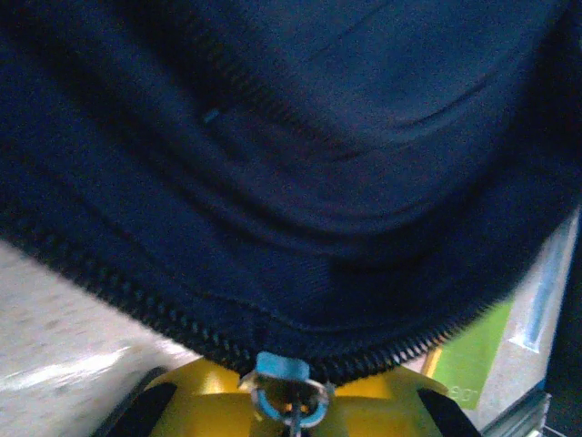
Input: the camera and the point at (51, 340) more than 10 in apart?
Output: no
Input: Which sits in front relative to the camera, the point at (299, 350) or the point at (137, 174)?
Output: point at (299, 350)
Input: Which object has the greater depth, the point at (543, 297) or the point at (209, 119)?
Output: point at (543, 297)
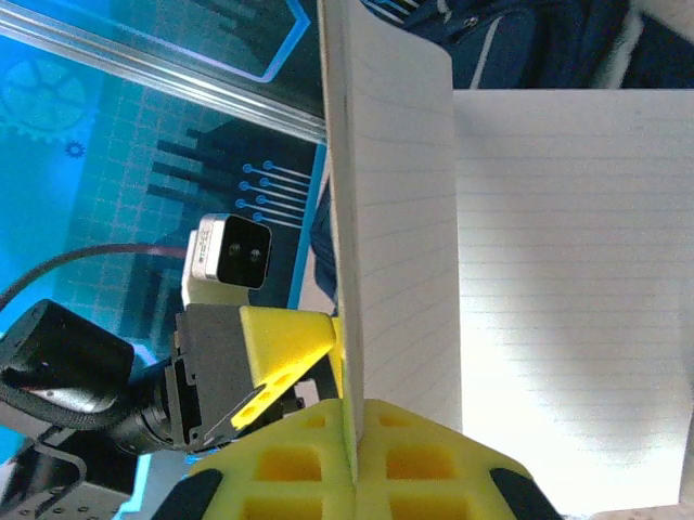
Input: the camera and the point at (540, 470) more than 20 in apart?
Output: no
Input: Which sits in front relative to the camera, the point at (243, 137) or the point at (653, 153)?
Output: point at (653, 153)
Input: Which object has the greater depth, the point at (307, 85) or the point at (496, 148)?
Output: point at (307, 85)
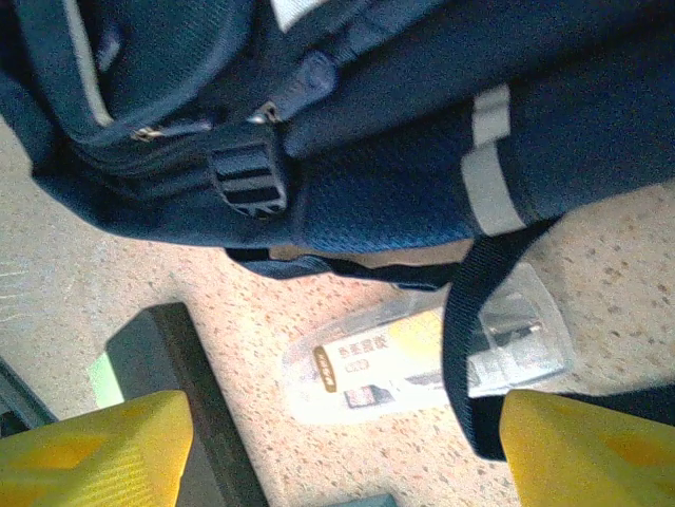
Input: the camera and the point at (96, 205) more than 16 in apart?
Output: no
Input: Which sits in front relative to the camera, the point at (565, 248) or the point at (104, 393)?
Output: point at (565, 248)
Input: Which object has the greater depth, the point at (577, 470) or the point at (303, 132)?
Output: point at (303, 132)
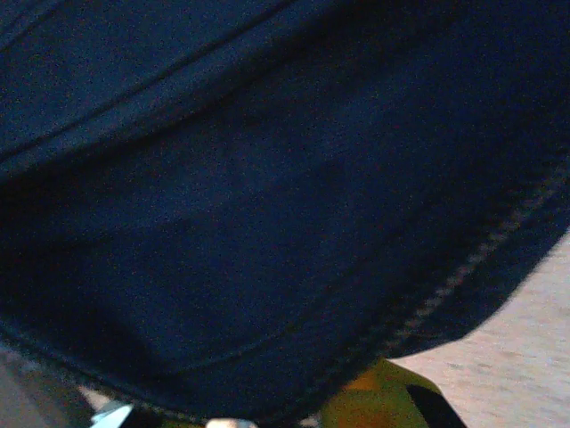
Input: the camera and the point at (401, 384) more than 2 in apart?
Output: yes
